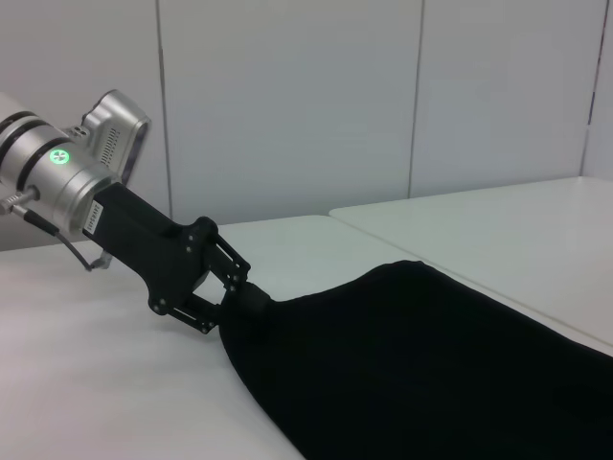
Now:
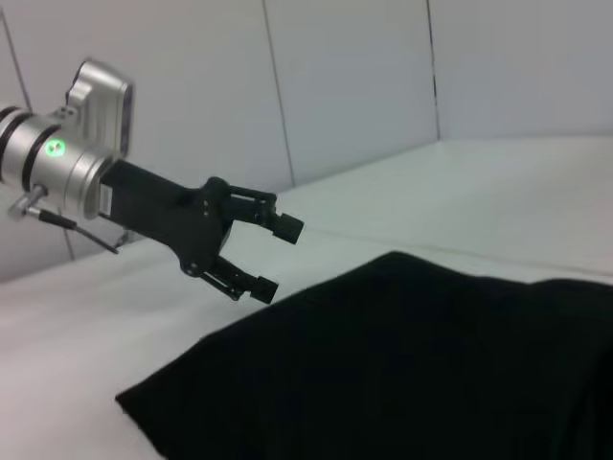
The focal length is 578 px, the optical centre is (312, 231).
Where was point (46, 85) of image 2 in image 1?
[180, 48]
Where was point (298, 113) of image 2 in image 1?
[430, 120]
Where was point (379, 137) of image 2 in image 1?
[513, 161]
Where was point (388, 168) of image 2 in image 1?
[516, 197]
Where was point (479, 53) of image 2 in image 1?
out of view
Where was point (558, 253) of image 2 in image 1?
out of view
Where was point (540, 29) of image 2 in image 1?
out of view
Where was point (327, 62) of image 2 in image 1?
[475, 70]
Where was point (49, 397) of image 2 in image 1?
[102, 396]
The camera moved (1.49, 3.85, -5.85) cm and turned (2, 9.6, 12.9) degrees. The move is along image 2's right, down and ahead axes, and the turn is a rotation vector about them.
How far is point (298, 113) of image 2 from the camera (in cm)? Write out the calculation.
Same point in image 1: (430, 120)
Lens distortion: small
With the camera's turn undone = (430, 120) rotated by (-2, -9.6, -12.9) degrees = (307, 130)
Shift in y = 130 − 113 = 17 px
Pixels from centre = 130 − 231 = -101 px
Depth = (focal length × move down − pixels from centre × move ahead) / shift = (578 × 3.85 − (-101) × (-5.85)) / 17 = (2225.3 − 590.85) / 17 = 1634.45 / 17 = 96.1 cm
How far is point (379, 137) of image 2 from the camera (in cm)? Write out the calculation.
Same point in image 1: (513, 161)
Lens distortion: small
With the camera's turn undone = (513, 161) rotated by (-2, -9.6, -12.9) degrees = (392, 153)
Shift in y = 153 − 137 = 16 px
Pixels from centre = 153 − 231 = -78 px
Depth = (focal length × move down − pixels from centre × move ahead) / shift = (578 × 3.85 − (-78) × (-5.85)) / 16 = (2225.3 − 456.3) / 16 = 1769 / 16 = 110.6 cm
